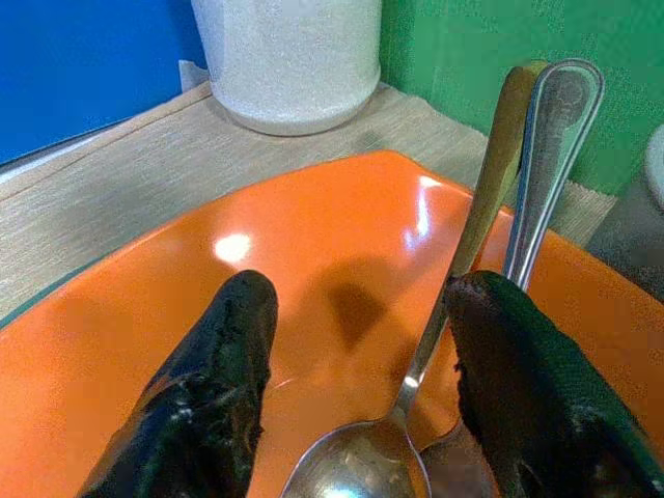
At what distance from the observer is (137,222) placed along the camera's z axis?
0.728 feet

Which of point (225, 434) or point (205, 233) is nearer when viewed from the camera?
point (225, 434)

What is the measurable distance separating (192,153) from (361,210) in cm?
15.1

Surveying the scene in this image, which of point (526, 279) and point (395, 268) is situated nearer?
point (526, 279)

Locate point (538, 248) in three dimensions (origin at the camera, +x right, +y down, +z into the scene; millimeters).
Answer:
(56, 1, 115)

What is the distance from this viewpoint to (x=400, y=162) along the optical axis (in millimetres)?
143

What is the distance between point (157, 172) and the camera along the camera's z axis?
9.71 inches

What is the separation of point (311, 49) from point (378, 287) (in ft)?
0.439

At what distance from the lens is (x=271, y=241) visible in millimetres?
146

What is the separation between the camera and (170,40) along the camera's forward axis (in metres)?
0.272

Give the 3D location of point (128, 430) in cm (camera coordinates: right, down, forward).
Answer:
(-3.0, 2.7, 6.1)

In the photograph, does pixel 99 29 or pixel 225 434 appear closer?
pixel 225 434

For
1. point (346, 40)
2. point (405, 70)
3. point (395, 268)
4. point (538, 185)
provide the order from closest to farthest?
point (538, 185) < point (395, 268) < point (346, 40) < point (405, 70)

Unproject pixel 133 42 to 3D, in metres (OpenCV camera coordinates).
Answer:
(-0.125, -0.125, 0.260)

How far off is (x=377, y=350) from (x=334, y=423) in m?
0.029

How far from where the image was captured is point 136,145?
264mm

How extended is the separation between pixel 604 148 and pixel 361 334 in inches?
6.13

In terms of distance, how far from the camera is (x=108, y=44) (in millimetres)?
253

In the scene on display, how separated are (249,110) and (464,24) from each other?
5.01 inches

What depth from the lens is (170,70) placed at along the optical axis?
283 mm

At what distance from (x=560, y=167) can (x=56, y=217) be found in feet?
0.793

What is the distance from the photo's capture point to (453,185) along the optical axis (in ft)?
0.442

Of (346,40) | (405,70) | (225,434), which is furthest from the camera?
(405,70)
